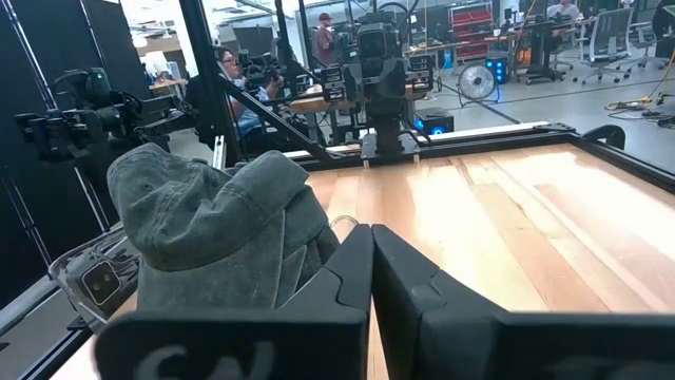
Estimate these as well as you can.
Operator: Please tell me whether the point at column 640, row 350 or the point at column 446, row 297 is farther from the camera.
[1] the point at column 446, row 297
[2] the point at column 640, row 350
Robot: [1]
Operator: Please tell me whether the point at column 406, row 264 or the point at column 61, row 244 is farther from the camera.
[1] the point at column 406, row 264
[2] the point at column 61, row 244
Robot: [2]
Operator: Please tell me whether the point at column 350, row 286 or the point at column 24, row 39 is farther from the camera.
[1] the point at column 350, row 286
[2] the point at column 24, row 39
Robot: [2]
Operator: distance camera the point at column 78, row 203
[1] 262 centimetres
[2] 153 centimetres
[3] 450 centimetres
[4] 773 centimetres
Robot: [1]
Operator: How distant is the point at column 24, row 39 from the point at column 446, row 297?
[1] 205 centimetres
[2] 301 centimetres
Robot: [2]
